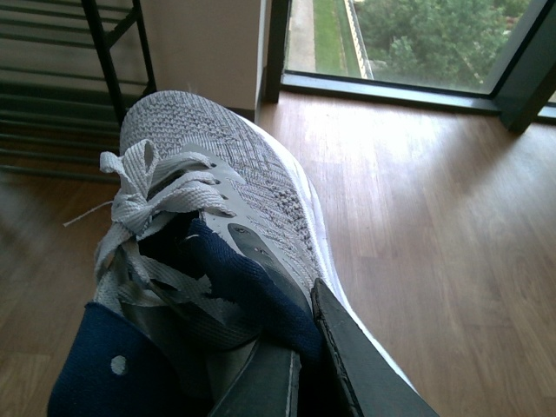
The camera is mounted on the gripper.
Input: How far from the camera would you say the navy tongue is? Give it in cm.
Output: 8.0 centimeters.
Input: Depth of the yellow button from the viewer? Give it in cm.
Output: Yellow button not found.
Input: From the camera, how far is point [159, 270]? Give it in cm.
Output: 10.6 centimeters.
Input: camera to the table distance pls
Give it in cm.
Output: Table not visible.
